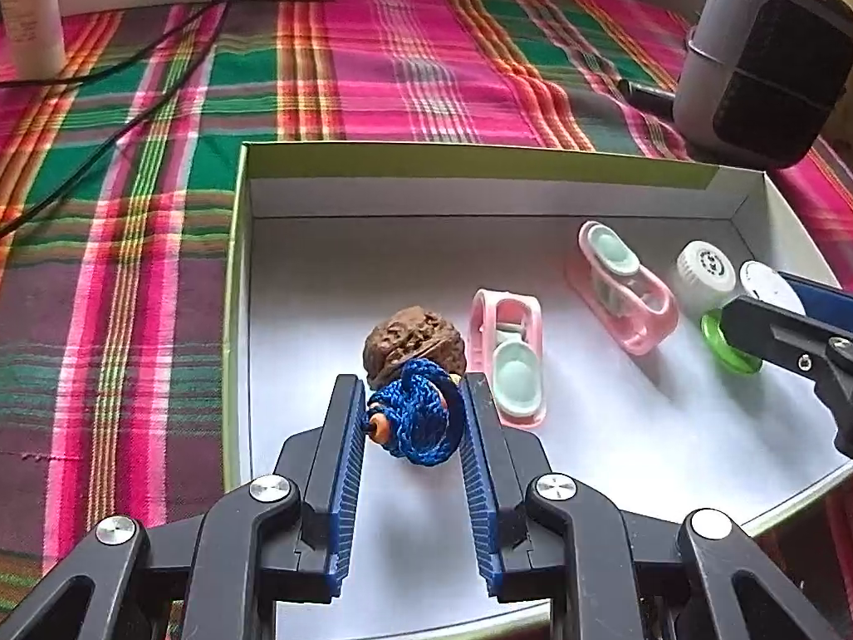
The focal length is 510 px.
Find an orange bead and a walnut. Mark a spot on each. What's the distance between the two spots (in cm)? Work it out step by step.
Orange bead: at (379, 429), depth ≈ 11.6 cm
Walnut: at (410, 343), depth ≈ 13.4 cm
Difference in the image plane ≈ 1.9 cm
Depth difference = 13.4 - 11.6 = 1.8 cm
Straight-line distance = sqrt(difference in the image plane^2 + depth difference^2) = sqrt(1.9^2 + 1.8^2) = 2.6 cm
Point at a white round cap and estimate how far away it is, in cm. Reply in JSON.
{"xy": [705, 268], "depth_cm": 18.0}
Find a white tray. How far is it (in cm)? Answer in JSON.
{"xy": [477, 156], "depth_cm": 17.8}
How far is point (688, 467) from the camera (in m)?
0.145
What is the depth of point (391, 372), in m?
0.130
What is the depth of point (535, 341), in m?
0.143
